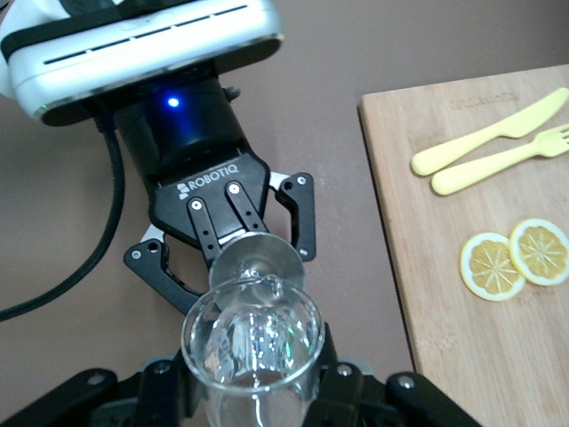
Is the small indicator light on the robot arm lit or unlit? Lit, glowing blue
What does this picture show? A robot gripper holds a metal cup near a clear glass, beside a wooden board with a yellow knife, a yellow fork and two lemon slices.
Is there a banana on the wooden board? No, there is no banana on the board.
The point located at (260,264) vs the spot at (271,150), which is nearer the lens? Answer in a sentence. Pretty sure it's the point located at (260,264).
